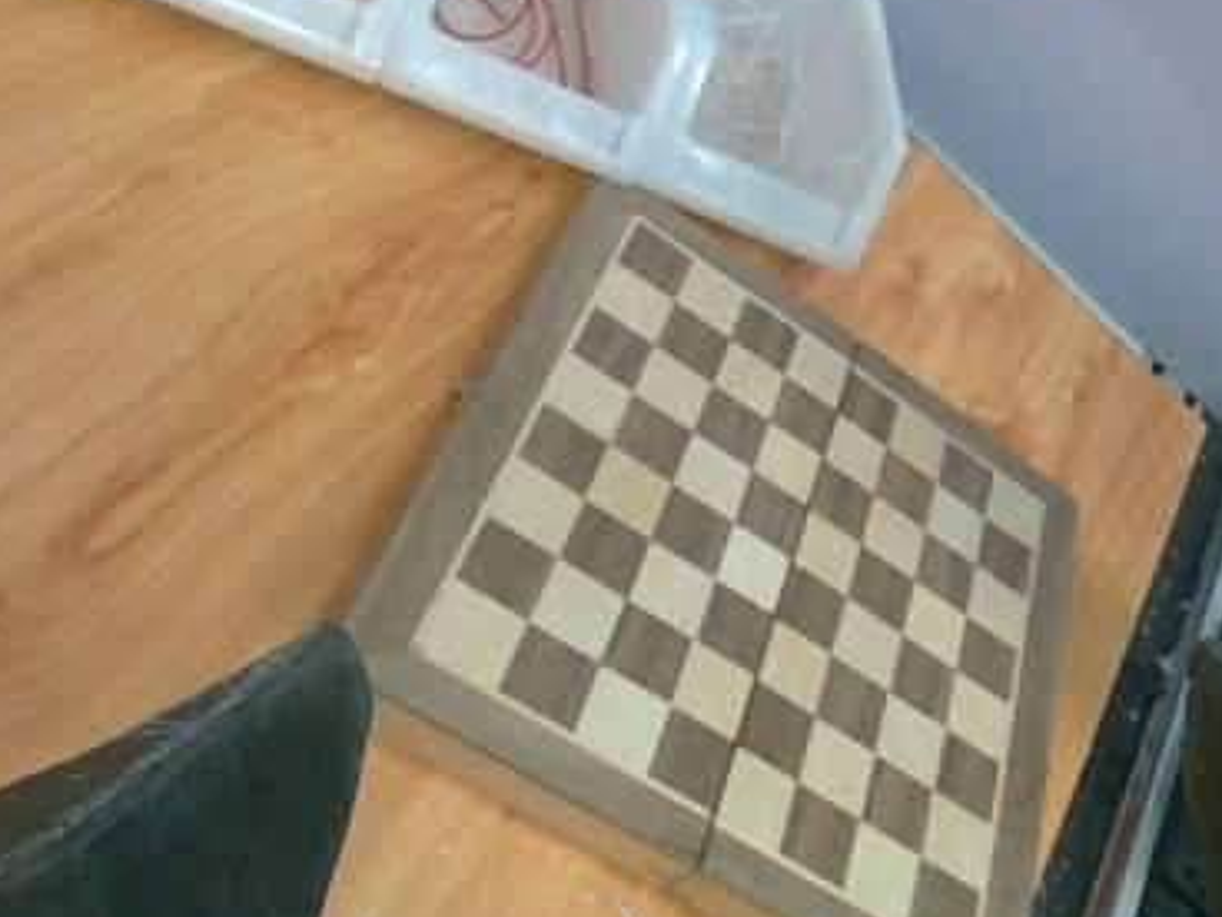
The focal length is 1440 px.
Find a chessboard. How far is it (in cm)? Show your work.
Location: (708, 616)
Edges: (452, 432), (1043, 757)
Span in pixels = √((1043 − 452)² + (757 − 432)²) = 674 px
Real span ≈ 28.2 cm
Depth = focal length × real span / span in pixels = 1440 × 28.2 / 674 = 60.2 cm
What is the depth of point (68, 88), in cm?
53.0
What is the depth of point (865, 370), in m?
0.676
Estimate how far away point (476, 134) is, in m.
0.643
